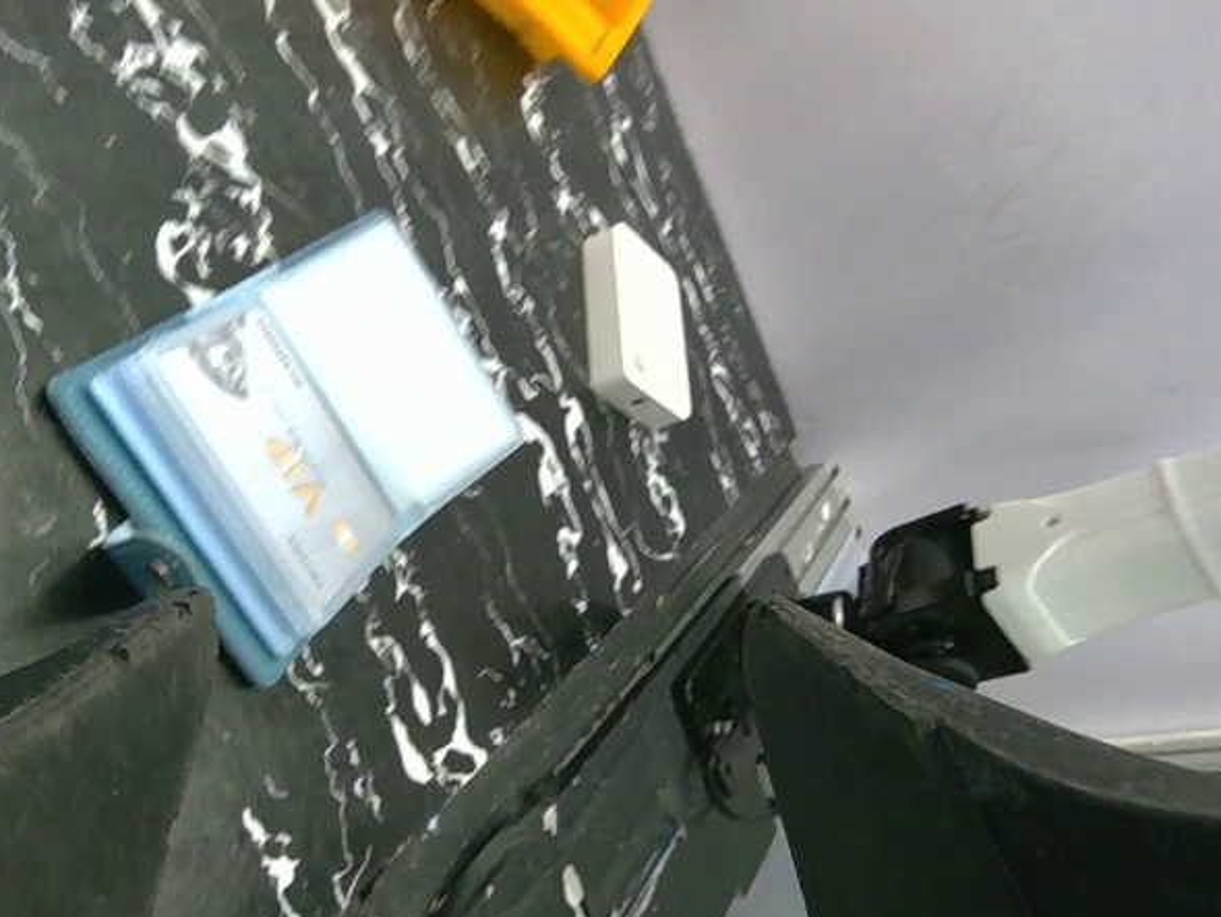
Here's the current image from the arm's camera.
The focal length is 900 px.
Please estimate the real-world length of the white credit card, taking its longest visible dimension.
I make the white credit card about 8.7 cm.
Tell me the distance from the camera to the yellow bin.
About 49.4 cm.
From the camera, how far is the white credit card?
26.7 cm, roughly.
